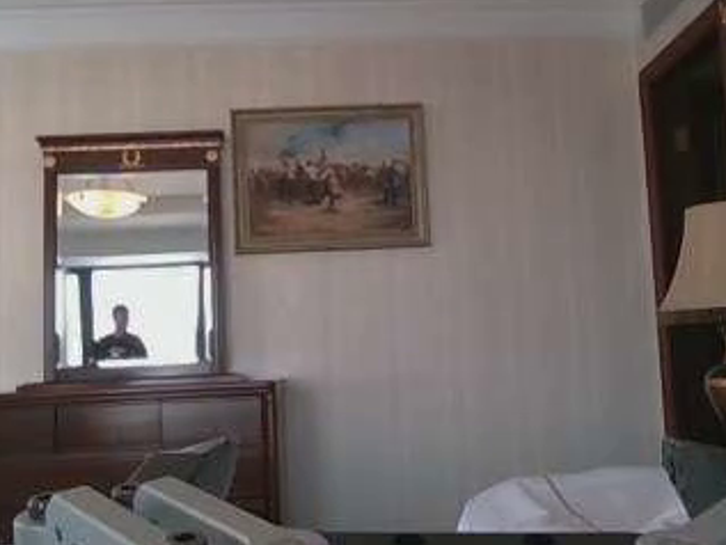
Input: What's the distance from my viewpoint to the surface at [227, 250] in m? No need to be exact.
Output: 3.6
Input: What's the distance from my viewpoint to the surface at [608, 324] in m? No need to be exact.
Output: 3.6
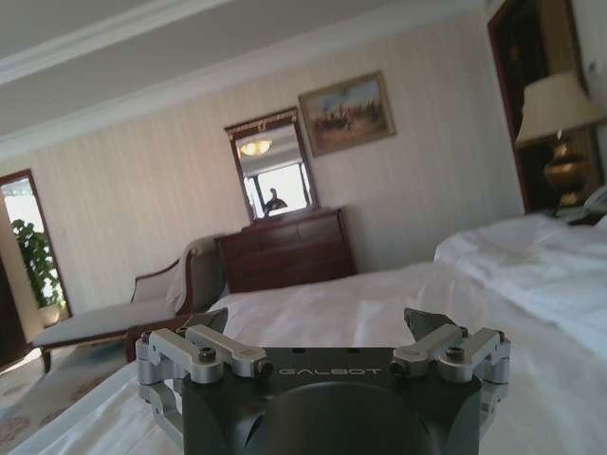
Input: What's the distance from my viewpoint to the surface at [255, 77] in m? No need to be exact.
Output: 3.5
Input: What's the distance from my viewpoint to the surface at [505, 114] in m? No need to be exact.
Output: 3.2
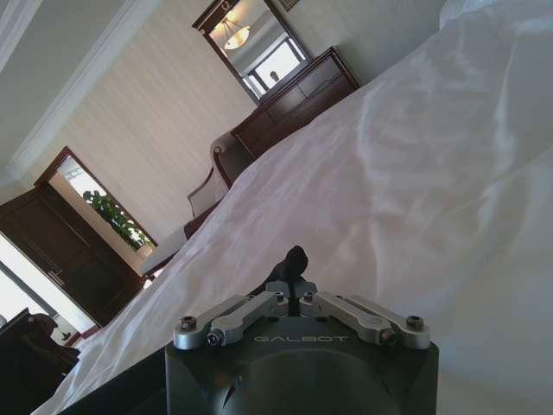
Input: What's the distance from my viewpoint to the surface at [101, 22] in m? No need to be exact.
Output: 3.2
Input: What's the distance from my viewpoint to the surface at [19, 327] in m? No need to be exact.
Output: 2.7
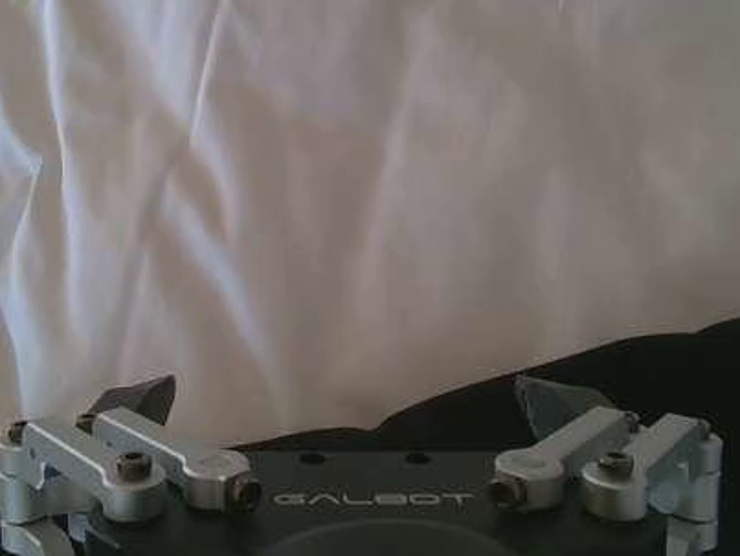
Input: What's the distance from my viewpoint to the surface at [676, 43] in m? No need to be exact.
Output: 0.3
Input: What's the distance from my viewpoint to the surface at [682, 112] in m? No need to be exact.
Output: 0.3
